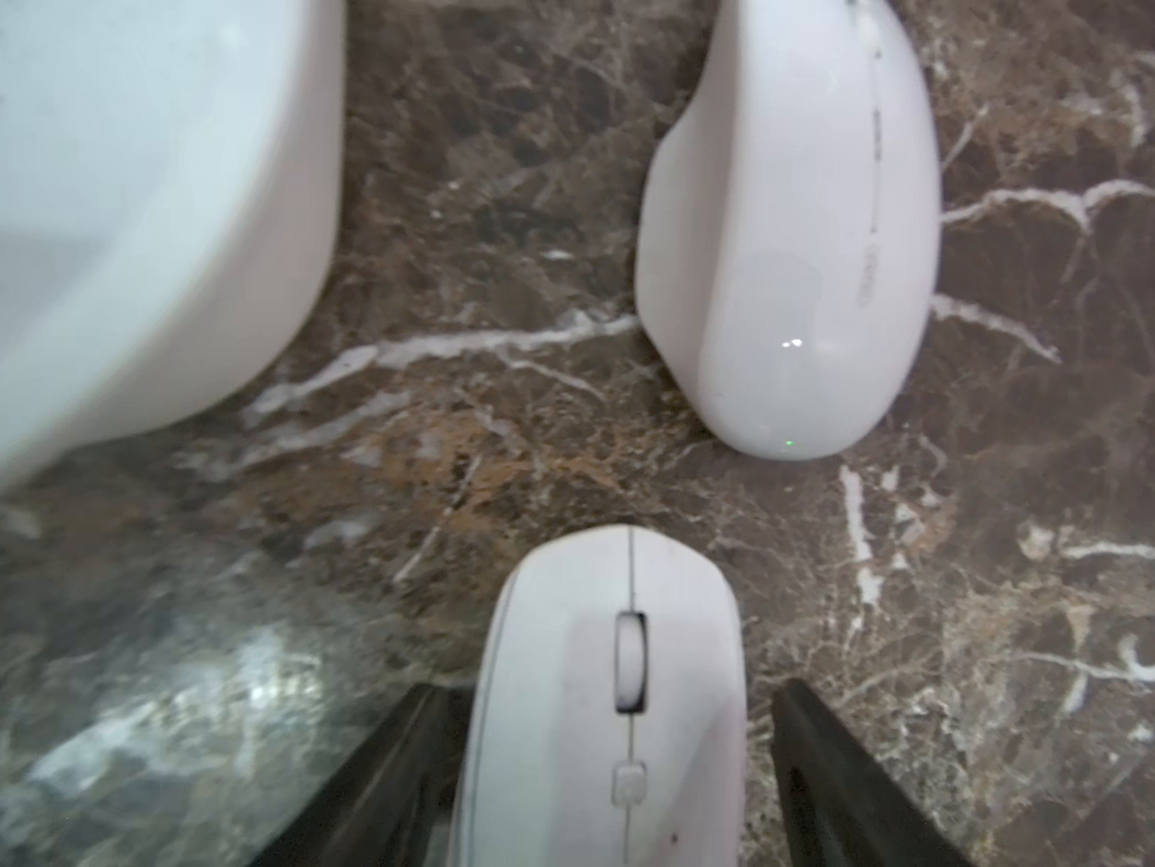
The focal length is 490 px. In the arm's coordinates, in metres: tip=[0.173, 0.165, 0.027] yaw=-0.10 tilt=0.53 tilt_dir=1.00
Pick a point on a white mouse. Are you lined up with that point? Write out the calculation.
White mouse: at (589, 790)
Going straight down, the gripper lands at: (606, 712)
Error right in the picture ≈ -0.005 m
Error up in the picture ≈ -0.009 m
Picture right, in the arm's axes = (cos(yaw), sin(yaw)) = (cos(-0.10), sin(-0.10)) = (0.995, -0.100)
Picture up, in the arm's axes = (-sin(yaw), cos(yaw)) = (0.100, 0.995)
Move = error right × picture right + error up × picture up = -0.005 × (0.995, -0.100) + (-0.009) × (0.100, 0.995) = (-0.006, -0.008) m
Goal = tip + move = (0.173, 0.165) + (-0.006, -0.008) = (0.167, 0.157) m
Distance to move = √((-0.006)² + (-0.008)²) = 0.010 m
Lined up (within 0.02 m)? 0.010 < 0.02, so yes
